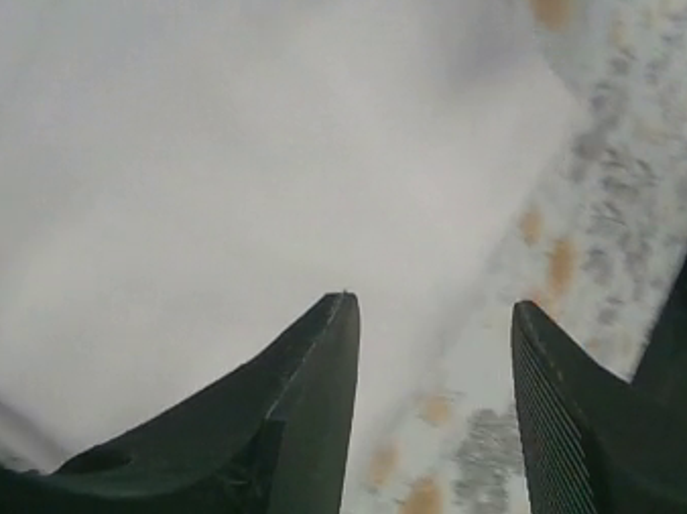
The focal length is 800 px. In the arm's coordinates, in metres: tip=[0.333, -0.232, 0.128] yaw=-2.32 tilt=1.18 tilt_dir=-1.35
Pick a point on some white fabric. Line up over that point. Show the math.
White fabric: at (169, 68)
Spot straight below the gripper: (101, 280)
Offset right in the picture ≈ 0.020 m
Offset up in the picture ≈ 0.059 m
Picture right, in the arm's axes = (cos(yaw), sin(yaw)) = (cos(-2.32), sin(-2.32)) = (-0.681, -0.732)
Picture up, in the arm's axes = (-sin(yaw), cos(yaw)) = (0.732, -0.681)
Move = offset right × picture right + offset up × picture up = 0.020 × (-0.681, -0.732) + 0.059 × (0.732, -0.681) = (0.030, -0.055) m
Goal = tip + move = (0.333, -0.232) + (0.030, -0.055) = (0.363, -0.287) m
Length of the move = √(0.030² + (-0.055)²) = 0.063 m
Lined up to begin with (within 0.02 m)? 0.063 ≥ 0.02, so no
